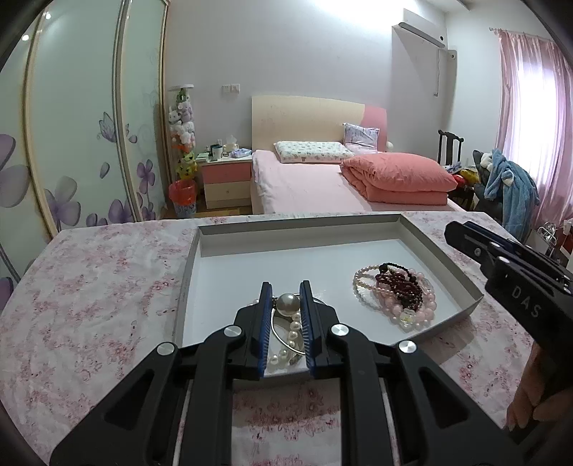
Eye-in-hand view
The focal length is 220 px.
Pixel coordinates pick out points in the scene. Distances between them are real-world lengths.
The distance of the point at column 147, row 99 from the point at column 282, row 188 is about 5ft.
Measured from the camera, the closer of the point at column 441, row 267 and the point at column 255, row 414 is the point at column 255, row 414.
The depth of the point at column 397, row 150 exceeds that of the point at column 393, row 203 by 4ft.
